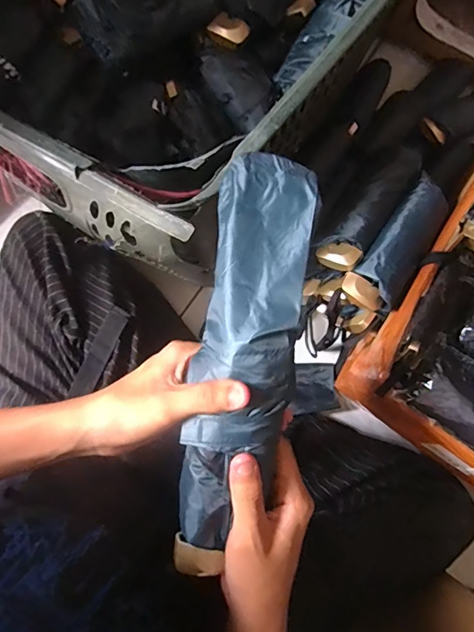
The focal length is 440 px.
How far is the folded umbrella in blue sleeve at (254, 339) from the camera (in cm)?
29.3
